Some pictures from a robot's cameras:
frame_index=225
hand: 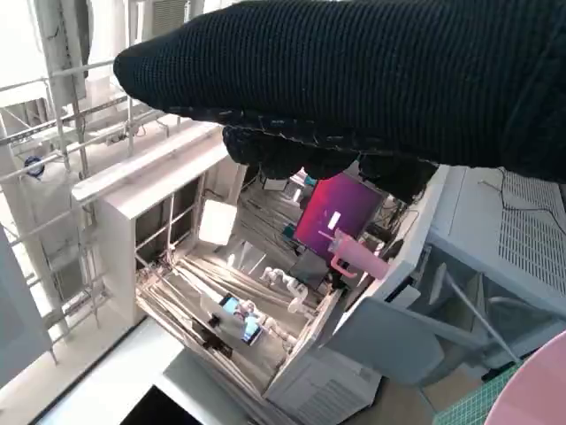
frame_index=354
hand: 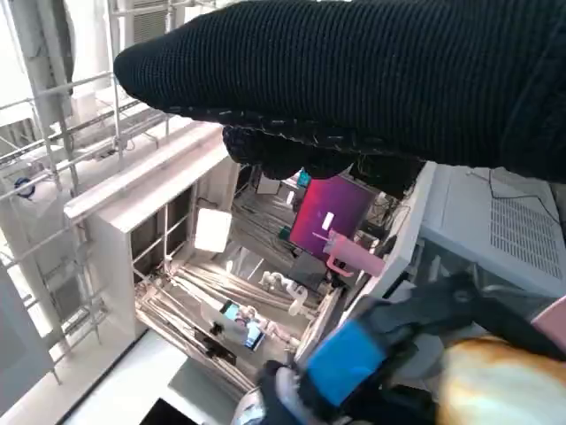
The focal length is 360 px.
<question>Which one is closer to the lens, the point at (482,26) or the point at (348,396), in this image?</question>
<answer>the point at (482,26)</answer>
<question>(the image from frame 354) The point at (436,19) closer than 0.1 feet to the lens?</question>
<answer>no</answer>
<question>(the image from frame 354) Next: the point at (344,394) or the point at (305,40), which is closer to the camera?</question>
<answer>the point at (305,40)</answer>
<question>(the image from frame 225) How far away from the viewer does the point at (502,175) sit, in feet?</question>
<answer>5 feet</answer>
